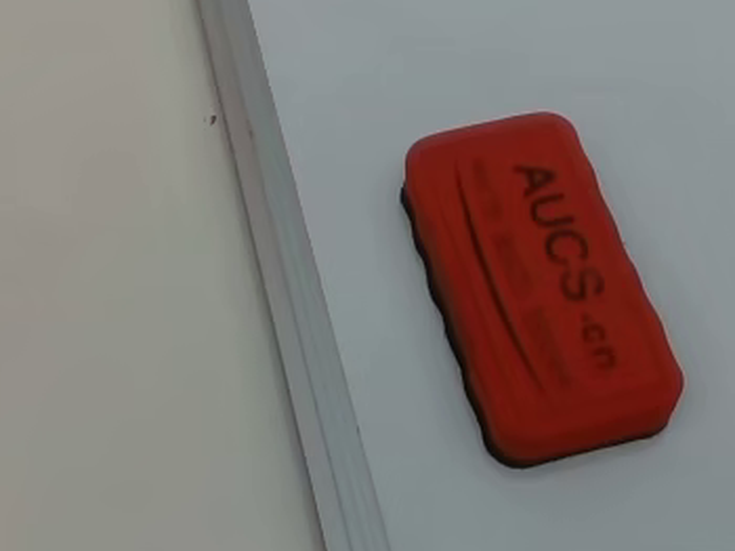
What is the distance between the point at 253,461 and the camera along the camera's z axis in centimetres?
35.4

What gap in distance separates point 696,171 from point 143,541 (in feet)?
0.683

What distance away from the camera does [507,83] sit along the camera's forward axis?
0.428 m

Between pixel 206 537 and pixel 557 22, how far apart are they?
217 mm

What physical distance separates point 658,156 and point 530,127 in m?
0.048

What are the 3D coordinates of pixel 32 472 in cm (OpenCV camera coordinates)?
(-9.0, 5.3, 34.9)

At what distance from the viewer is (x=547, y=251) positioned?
0.372 meters

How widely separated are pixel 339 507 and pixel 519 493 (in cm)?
5.0

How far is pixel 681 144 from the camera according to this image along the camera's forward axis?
0.416 metres

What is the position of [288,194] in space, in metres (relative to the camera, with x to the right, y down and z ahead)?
(-0.025, -0.025, 0.400)

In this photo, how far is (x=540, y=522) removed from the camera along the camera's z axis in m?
0.347

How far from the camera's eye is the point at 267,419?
0.362 metres

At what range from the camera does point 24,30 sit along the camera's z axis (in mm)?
432

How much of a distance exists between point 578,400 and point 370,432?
59 millimetres

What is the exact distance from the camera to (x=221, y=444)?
35.6 cm

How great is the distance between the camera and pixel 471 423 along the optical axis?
0.363m

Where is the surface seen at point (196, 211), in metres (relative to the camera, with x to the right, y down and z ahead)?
(-0.053, -0.020, 0.398)

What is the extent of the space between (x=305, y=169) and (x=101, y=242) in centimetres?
6.7
